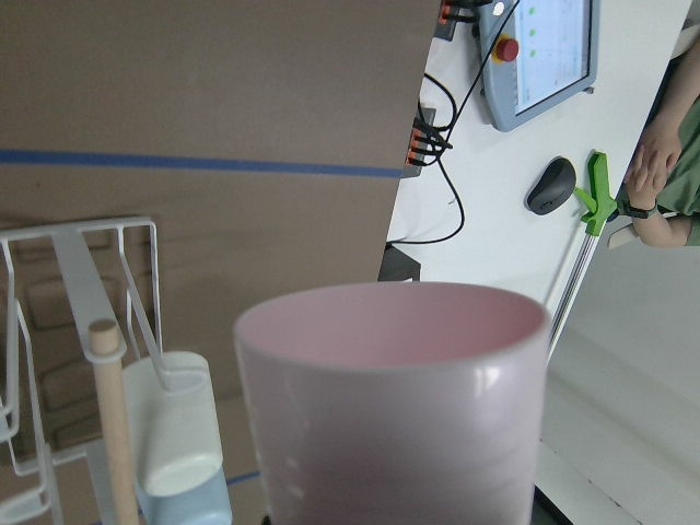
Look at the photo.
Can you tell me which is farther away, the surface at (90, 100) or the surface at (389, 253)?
The surface at (389, 253), it's more distant.

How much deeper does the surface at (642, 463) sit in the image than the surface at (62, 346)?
Close to 147.9cm.

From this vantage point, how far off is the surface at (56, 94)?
About 34.8cm from the camera.

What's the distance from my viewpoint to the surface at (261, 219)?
It's 48.1cm away.

